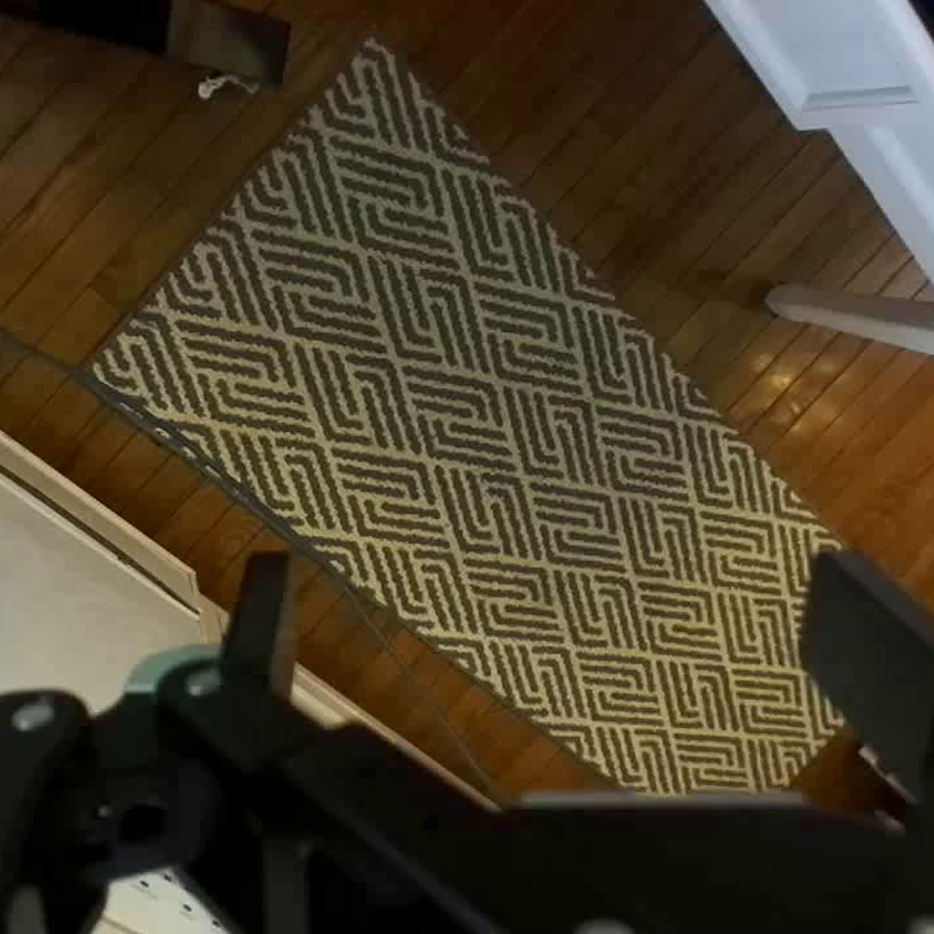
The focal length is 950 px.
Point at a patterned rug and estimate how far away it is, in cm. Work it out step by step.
Location: (385, 348)
Edges: (400, 617), (644, 334)
Size in the image = √((644 - 400)² + (617 - 334)²) = 374 px
Real size ≈ 59.1 cm
Distance from the camera = focal length × real size / size in the image = 950 × 59.1 / 374 = 150.1 cm
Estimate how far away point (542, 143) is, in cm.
136.3
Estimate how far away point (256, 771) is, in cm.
9.4
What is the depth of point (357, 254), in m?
1.339
